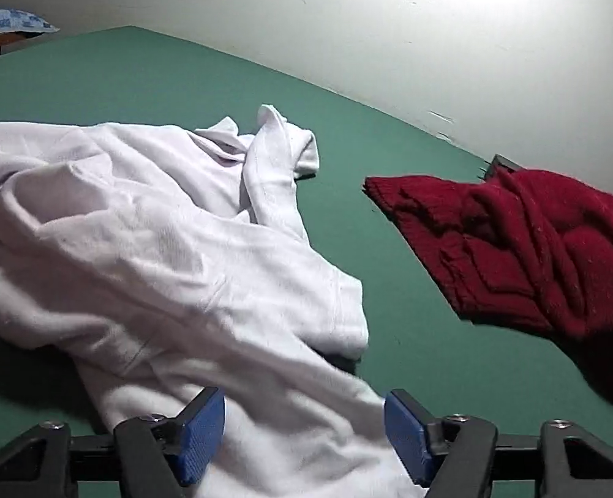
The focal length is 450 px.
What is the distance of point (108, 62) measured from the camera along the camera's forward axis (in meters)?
0.494

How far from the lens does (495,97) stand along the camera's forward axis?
64.3cm

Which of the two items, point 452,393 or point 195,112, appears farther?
point 195,112

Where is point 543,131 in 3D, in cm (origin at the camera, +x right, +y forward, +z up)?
(37.8, 64.8, 19.6)

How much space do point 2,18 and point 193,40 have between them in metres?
0.332

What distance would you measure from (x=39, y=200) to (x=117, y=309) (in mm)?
60

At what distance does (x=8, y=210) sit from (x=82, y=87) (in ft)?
1.013

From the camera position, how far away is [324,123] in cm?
53.6

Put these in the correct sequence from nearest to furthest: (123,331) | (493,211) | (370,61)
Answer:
1. (123,331)
2. (493,211)
3. (370,61)

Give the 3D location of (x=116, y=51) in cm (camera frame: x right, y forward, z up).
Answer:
(-25.3, 53.6, 26.9)

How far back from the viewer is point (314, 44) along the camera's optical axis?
0.664 m

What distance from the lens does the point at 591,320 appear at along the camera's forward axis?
0.316 meters

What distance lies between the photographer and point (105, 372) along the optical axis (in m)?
0.156

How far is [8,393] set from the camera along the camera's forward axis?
0.485 ft

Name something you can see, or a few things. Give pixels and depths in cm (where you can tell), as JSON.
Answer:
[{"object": "crumpled white shirt", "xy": [133, 242]}, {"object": "green desk", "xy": [157, 71], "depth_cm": 51.3}, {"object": "red sweater", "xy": [549, 248], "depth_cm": 36.2}]

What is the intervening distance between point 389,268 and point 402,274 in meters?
0.010

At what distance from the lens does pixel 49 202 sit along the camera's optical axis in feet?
0.534
